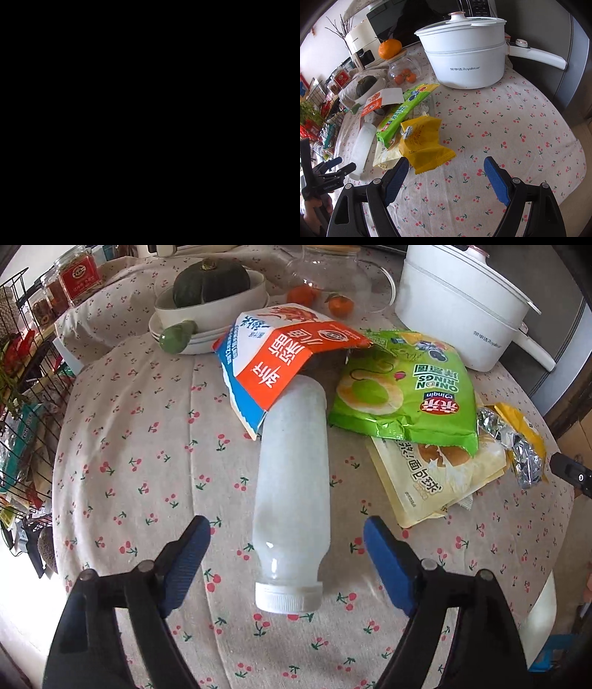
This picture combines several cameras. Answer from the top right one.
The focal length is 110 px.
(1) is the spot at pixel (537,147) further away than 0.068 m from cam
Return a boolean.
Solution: true
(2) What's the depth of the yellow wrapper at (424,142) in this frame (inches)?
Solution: ~6.0 in
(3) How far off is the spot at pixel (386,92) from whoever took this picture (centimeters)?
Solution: ~30.4 cm
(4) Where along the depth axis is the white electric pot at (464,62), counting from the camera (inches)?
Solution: ~8.0 in
